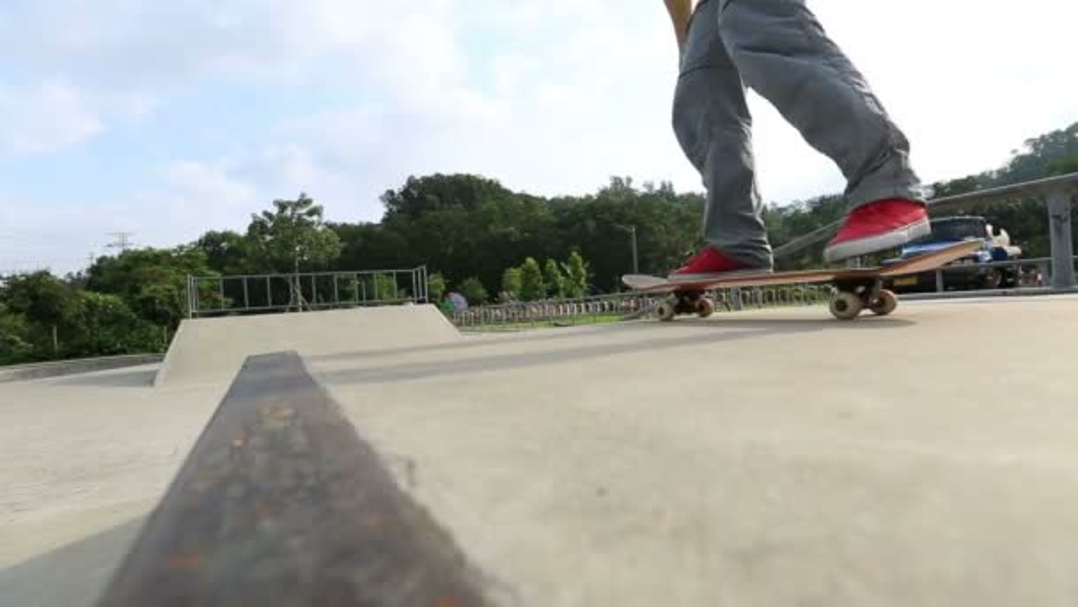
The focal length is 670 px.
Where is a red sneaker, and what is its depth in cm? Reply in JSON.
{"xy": [878, 228], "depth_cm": 129.3}
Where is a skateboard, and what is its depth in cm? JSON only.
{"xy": [843, 279], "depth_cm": 152.9}
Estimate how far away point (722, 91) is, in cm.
169.0
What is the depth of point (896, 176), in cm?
131.2
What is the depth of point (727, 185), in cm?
171.7
